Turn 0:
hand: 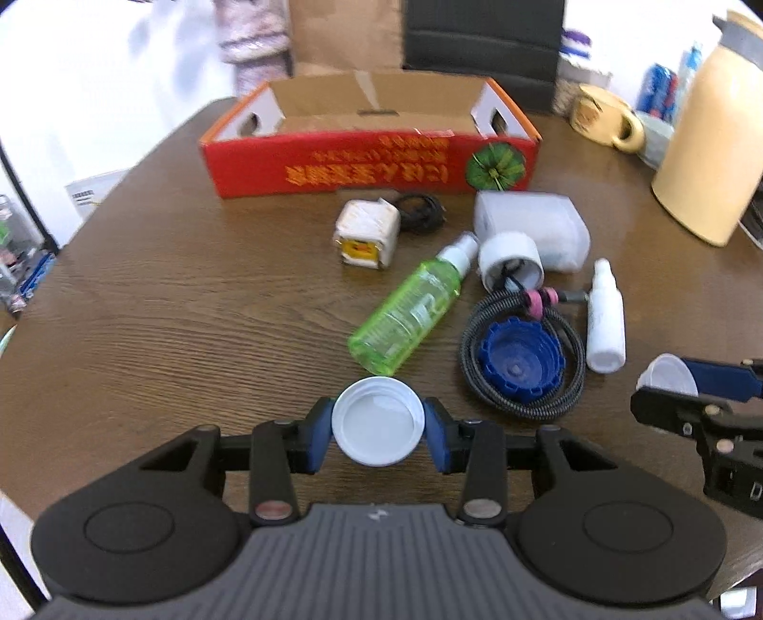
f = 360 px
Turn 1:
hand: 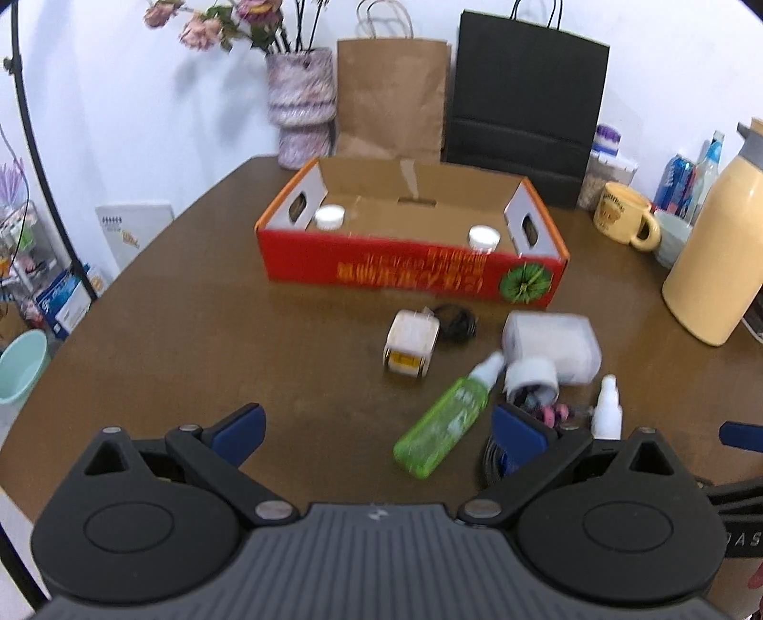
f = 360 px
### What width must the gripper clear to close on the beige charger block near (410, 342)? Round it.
4cm

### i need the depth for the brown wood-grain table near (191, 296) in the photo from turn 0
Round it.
26cm

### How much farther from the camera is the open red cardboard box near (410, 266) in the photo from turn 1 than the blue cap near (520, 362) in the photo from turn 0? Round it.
15cm

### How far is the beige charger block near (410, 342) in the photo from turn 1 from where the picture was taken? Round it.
29cm

